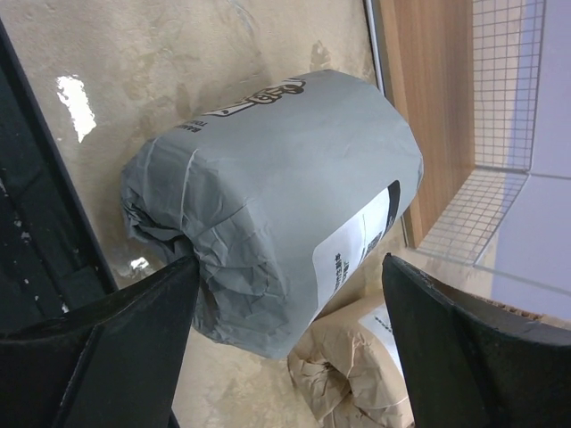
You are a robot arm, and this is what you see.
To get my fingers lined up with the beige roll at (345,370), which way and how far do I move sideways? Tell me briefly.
Measured left/right from the fingertips, the beige roll at (345,370) sits 4.1 centimeters right.

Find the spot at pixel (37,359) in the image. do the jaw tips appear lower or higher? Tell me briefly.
In the image, the jaw tips appear higher than the spot at pixel (37,359).

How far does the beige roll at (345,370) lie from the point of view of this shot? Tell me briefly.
In camera coordinates, the beige roll at (345,370) has a depth of 25.8 centimeters.

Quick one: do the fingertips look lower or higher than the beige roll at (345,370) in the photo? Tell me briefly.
The fingertips are higher in the photo.

